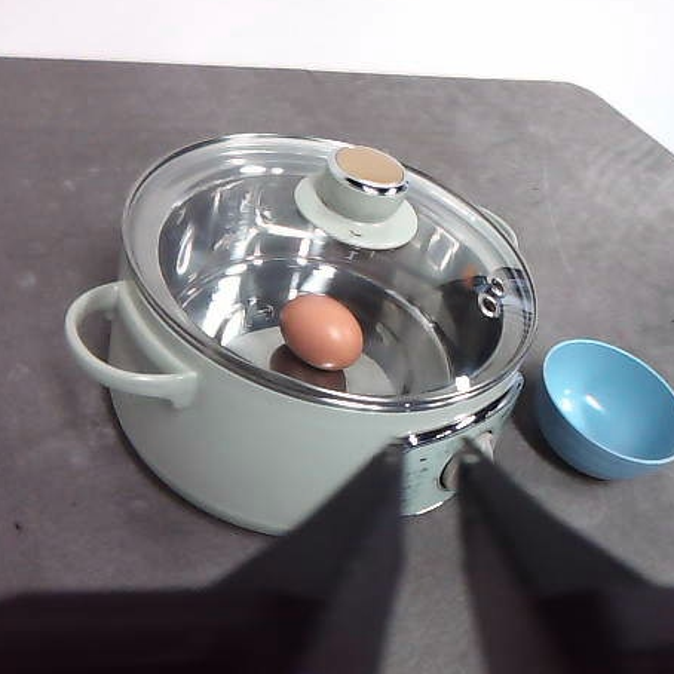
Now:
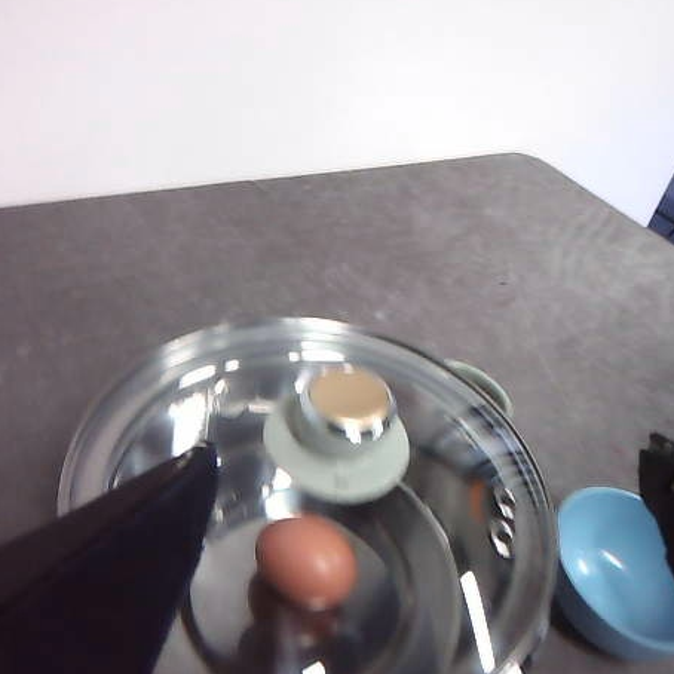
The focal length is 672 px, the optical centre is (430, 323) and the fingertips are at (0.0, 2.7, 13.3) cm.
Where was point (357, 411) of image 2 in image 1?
[376, 179]
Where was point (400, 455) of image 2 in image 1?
[407, 228]
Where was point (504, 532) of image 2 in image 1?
[489, 300]
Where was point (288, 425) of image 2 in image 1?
[318, 194]
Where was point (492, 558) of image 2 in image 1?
[478, 320]
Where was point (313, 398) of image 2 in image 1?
[339, 161]
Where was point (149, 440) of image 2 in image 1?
[200, 219]
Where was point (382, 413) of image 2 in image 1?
[396, 184]
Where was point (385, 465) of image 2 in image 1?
[394, 231]
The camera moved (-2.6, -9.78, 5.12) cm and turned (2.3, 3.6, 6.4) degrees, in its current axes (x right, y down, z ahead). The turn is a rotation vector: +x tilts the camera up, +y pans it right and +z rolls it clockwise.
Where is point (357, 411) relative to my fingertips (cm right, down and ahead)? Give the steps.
In image 1: (376, 179)
Lens distortion: small
With the camera's turn undone = (376, 179) rotated by (-2.3, -3.6, -6.4) degrees = (320, 215)
Parallax in y = 215 - 411 = -196 px
Pixels from centre = 215 - 323 = -108 px
Depth = (focal length · move down - pixels from centre · move ahead) / parallax = (672 · (-9.78) - (-108) · 5.12) / (-196) = (-6572.16 - (-552.96)) / (-196) = -6019.2 / (-196) = 30.7 cm
Right of the camera = (x - centre x) · depth / focal length = (357 - 430) · 30.7 / 672 = -3.3 cm
Down from the camera = (y - centre y) · depth / focal length = (411 - 323) · 30.7 / 672 = 4.0 cm
Offset = (right, down, depth) - fingertips = (-3.3, 4.0, 30.7) - (0.0, 2.7, 13.3) = (-3.3, 1.3, 17.4) cm
Between the fingers? no
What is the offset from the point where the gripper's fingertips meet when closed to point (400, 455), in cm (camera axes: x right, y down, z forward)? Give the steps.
In image 1: (407, 228)
Lens distortion: small
With the camera's turn undone = (407, 228) rotated by (-2.3, -3.6, -6.4) degrees = (356, 260)
Parallax in y = 260 - 455 = -195 px
Pixels from centre = 260 - 323 = -63 px
Depth = (focal length · move down - pixels from centre · move ahead) / parallax = (672 · (-9.78) - (-63) · 5.12) / (-195) = (-6572.16 - (-322.56)) / (-195) = -6249.6 / (-195) = 32.0 cm
Right of the camera = (x - centre x) · depth / focal length = (400 - 430) · 32.0 / 672 = -1.4 cm
Down from the camera = (y - centre y) · depth / focal length = (455 - 323) · 32.0 / 672 = 6.3 cm
Offset = (right, down, depth) - fingertips = (-1.4, 6.3, 32.0) - (0.0, 2.7, 13.3) = (-1.4, 3.6, 18.7) cm
Between the fingers? no
